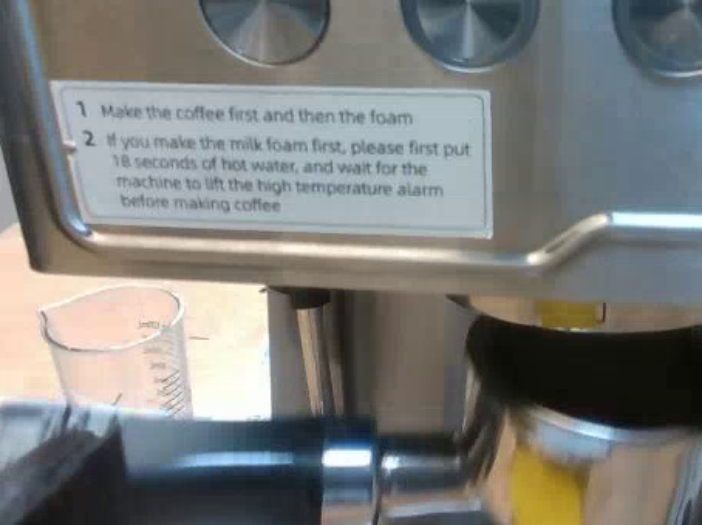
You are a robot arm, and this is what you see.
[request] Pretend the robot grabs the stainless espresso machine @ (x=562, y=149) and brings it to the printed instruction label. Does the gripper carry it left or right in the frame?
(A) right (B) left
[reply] B
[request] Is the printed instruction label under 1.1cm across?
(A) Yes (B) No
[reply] B
